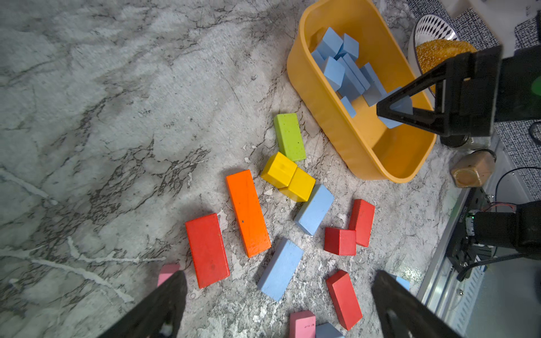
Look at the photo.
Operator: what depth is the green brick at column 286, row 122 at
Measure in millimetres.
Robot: about 241 mm
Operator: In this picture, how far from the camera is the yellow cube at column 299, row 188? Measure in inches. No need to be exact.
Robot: about 9 in
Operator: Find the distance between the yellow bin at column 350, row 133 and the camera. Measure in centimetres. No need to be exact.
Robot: about 23 cm
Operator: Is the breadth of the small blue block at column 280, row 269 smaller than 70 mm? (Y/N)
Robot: Y
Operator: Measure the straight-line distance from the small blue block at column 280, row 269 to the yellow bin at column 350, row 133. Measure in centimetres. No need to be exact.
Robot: about 17 cm
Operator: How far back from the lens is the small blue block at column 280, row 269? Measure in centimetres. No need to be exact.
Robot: about 21 cm
